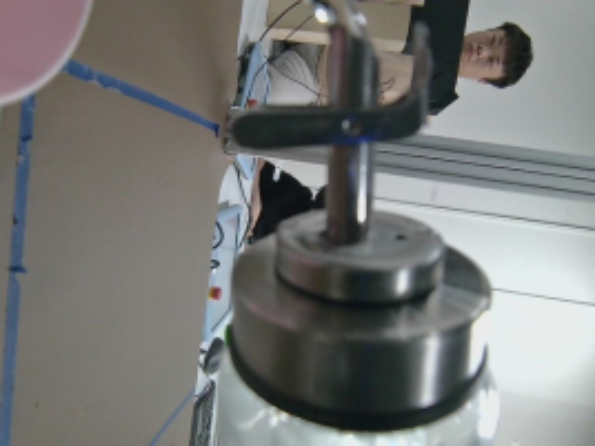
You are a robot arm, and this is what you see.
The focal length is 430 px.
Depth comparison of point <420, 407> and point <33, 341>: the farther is point <33, 341>.
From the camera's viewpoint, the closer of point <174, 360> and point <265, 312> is point <265, 312>.
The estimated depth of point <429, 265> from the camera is 0.153 m.
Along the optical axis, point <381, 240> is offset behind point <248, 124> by 0.025 m.
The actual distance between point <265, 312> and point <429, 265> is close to 0.060 m.
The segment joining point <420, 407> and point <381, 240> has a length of 0.061 m.
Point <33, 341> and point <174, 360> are 0.296 m apart.
